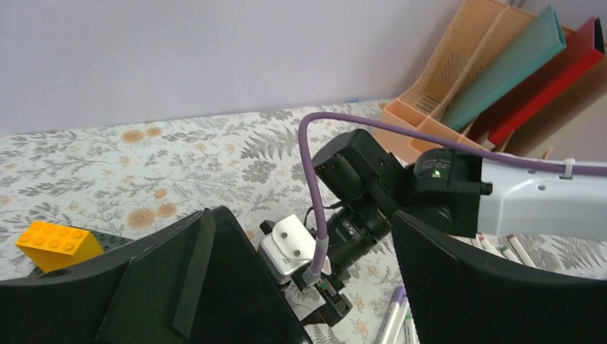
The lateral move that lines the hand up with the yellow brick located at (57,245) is 27 centimetres left.
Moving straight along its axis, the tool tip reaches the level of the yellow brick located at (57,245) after 7 centimetres.
